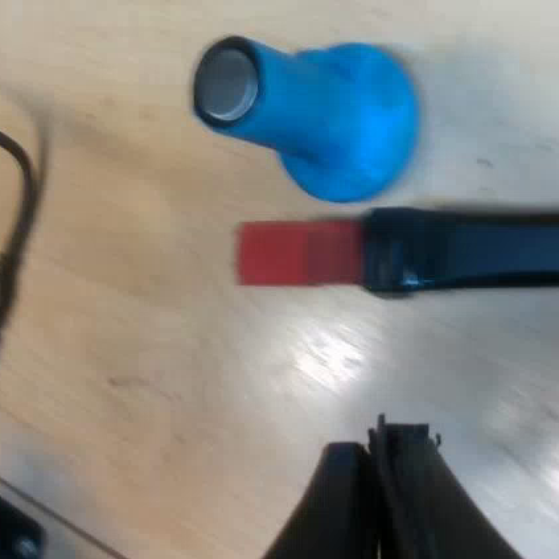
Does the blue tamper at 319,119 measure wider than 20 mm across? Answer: yes
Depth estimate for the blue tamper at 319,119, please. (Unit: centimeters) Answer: It's roughly 24.3 cm from the lens.
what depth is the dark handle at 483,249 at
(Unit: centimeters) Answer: Around 23.7 cm.
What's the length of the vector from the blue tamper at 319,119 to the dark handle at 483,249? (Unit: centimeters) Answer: I get 6.3 cm.
